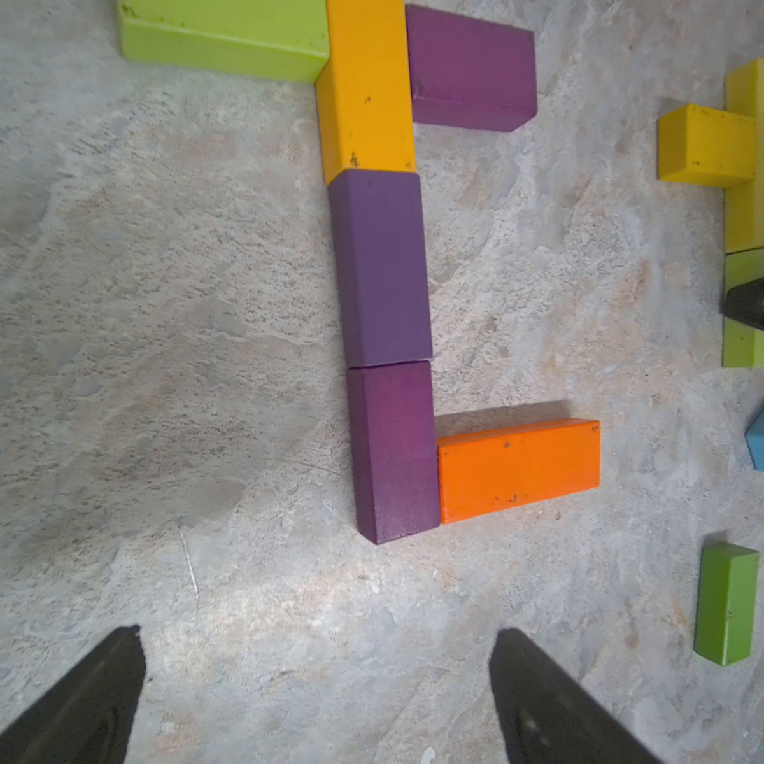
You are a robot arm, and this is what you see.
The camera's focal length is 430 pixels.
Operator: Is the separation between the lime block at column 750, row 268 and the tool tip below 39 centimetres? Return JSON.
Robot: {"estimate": true}
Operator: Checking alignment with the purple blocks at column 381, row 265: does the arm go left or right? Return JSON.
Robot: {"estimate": "right"}
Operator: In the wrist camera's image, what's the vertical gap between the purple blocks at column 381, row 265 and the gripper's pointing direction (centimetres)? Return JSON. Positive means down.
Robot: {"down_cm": -6.2}
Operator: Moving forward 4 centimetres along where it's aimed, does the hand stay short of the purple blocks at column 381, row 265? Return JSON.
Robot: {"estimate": true}
